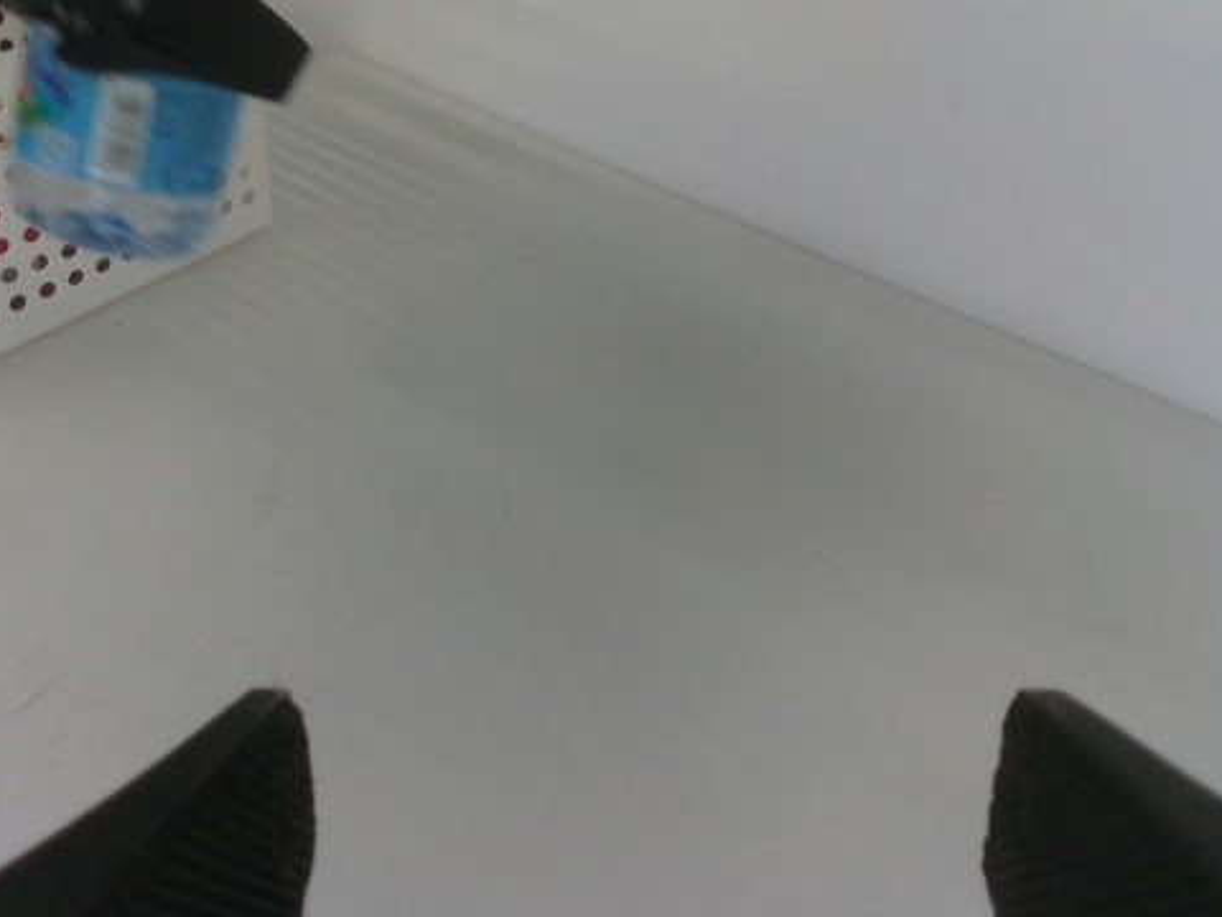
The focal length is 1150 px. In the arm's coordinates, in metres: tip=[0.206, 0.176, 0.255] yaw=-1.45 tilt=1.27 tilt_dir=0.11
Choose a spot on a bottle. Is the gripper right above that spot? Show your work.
Bottle: at (128, 128)
Going straight down, the gripper lands: below the image
Offset right in the image: about -0.146 m
Offset up in the image: about 0.253 m
Image right, in the arm's axes = (cos(yaw), sin(yaw)) = (cos(-1.45), sin(-1.45)) = (0.121, -0.993)
Image up, in the arm's axes = (-sin(yaw), cos(yaw)) = (0.993, 0.121)
Move = offset right * image right + offset up * image up = -0.146 * (0.121, -0.993) + 0.253 * (0.993, 0.121) = (0.234, 0.176) m
Goal = tip + move = (0.206, 0.176) + (0.234, 0.176) = (0.440, 0.352) m
Distance to move = sqrt(0.234^2 + 0.176^2) = 0.293 m
Lined up (within 0.02 m)? 0.293 >= 0.02, so no
